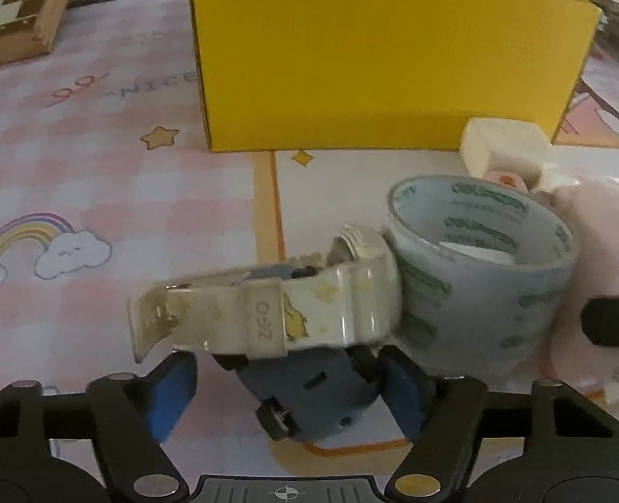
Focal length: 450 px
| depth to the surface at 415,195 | 7.7 inches |
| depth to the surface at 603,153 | 11.8 inches |
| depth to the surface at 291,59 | 8.9 inches |
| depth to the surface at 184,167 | 10.2 inches |
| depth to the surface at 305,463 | 6.1 inches |
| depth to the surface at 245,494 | 2.3 inches |
